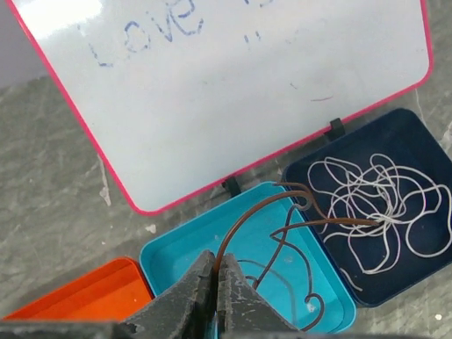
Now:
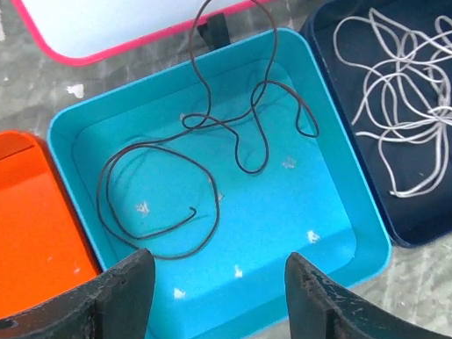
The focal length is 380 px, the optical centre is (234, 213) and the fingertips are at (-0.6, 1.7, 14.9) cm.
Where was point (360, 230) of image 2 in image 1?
[342, 300]
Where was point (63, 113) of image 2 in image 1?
[148, 244]
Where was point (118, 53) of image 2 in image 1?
[175, 204]
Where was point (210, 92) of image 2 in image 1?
[232, 220]
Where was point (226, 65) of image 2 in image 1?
[240, 203]
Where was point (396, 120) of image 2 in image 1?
[356, 223]
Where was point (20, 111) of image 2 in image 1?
[120, 245]
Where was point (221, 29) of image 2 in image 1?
[233, 182]
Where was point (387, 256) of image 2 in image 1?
[354, 315]
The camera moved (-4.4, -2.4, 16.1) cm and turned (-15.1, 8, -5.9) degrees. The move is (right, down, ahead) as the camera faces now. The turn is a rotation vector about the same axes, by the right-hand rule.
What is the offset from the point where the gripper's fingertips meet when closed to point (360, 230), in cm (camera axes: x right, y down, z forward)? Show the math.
Same point in image 1: (342, 300)
Lens distortion: small
Corrected for the turn = (342, 300) rotated by (15.1, -8, 5.9) degrees = (280, 205)
Disparity in x = 280 - 360 = -80 px
Pixels from centre = 280 - 234 = 46 px
Depth = (focal length × move right - pixels from centre × move ahead) / disparity = (380 × (-4.4) - 46 × 16.1) / (-80) = (-1672 - 740.6) / (-80) = -2412.6 / (-80) = 30.2 cm
Right of the camera = (x - centre x) × depth / focal length = (360 - 234) × 30.2 / 380 = 10.0 cm
Down from the camera = (y - centre y) × depth / focal length = (230 - 213) × 30.2 / 380 = 1.4 cm
From the fingertips = (right, down, depth) - fingertips = (10.0, 1.4, 30.2) - (-0.6, 1.7, 14.9) = (10.6, -0.3, 15.3) cm
If I closed now, would that point be between the fingertips? no
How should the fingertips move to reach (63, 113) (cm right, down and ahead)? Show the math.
Same point in image 1: (148, 244)
Lens distortion: small, but the point shifts too little to triangulate reliably
Depth ≈ 23.4 cm
Right of the camera = (x - centre x) × depth / focal length = (63 - 234) × 23.4 / 380 = -10.5 cm
Down from the camera = (y - centre y) × depth / focal length = (113 - 213) × 23.4 / 380 = -6.2 cm
From the fingertips = (right, down, depth) - fingertips = (-10.5, -6.2, 23.4) - (-0.6, 1.7, 14.9) = (-9.9, -7.9, 8.5) cm
If I closed now, would that point be between the fingertips? no
